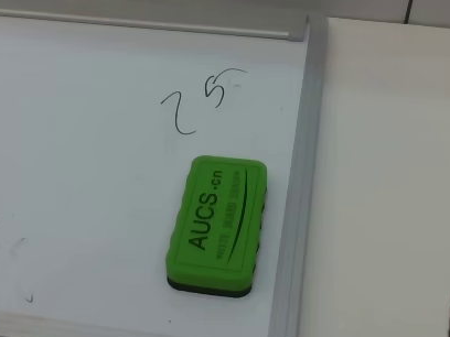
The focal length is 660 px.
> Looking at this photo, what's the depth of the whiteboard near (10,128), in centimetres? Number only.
56.7
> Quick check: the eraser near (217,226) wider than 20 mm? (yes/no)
yes
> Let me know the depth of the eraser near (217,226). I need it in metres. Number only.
0.448
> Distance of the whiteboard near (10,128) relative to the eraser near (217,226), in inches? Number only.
8.7
